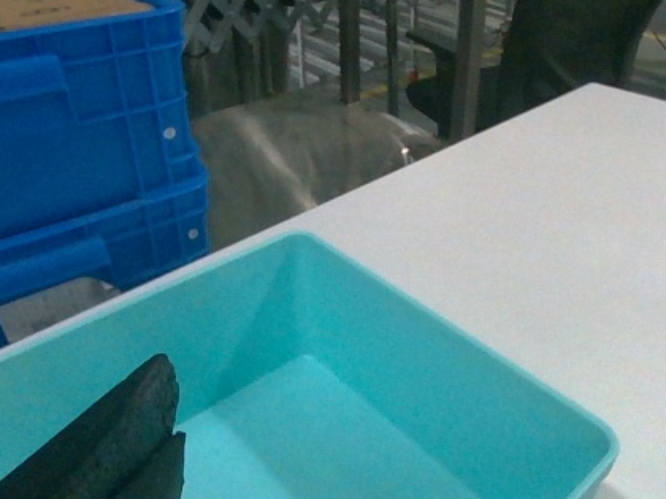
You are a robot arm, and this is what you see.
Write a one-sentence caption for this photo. An open plastic tray sits on a table beside stacked crates, with a dark gripper reaching in from the corner.
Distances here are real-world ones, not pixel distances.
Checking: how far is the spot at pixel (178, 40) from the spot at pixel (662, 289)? Around 17.9 inches
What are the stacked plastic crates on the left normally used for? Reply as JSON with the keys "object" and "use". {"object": "plastic crates", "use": "storing and carrying items"}
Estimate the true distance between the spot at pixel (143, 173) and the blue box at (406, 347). Around 12.6 inches
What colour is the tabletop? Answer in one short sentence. The tabletop is white.
